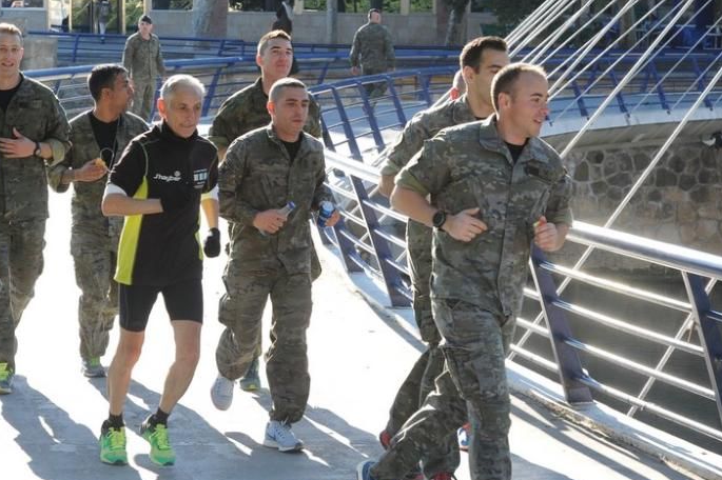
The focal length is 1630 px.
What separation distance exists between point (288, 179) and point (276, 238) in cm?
26

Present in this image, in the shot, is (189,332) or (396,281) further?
(396,281)

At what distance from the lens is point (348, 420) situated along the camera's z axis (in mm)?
7717

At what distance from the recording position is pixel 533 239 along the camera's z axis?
216 inches

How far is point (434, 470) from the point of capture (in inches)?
242

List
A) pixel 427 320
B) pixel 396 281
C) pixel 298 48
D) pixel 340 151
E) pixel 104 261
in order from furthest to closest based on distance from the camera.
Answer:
pixel 298 48 → pixel 340 151 → pixel 396 281 → pixel 104 261 → pixel 427 320

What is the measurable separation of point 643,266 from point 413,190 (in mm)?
24601

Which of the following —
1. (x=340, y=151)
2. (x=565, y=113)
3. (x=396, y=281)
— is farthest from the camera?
(x=565, y=113)

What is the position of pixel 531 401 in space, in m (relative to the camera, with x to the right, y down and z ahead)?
(0.84, 0.80, 8.00)

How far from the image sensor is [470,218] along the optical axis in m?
5.32

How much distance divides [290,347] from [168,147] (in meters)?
1.05

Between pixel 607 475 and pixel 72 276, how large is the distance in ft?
19.9

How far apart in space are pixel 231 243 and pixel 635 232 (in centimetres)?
2226

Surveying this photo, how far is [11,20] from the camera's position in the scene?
1404 inches

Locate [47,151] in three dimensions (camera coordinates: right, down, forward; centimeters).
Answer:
(-150, -43, 778)

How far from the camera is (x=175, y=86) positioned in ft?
21.7

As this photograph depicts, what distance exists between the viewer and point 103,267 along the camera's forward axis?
8.34 metres

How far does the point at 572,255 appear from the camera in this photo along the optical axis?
28572mm

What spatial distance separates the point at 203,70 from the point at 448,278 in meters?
27.3

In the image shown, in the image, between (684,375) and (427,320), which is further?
(684,375)

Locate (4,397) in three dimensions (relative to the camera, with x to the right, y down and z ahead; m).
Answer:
(-1.73, 0.77, 7.92)

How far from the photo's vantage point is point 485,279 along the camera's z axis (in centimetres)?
539

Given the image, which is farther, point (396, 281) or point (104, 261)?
point (396, 281)
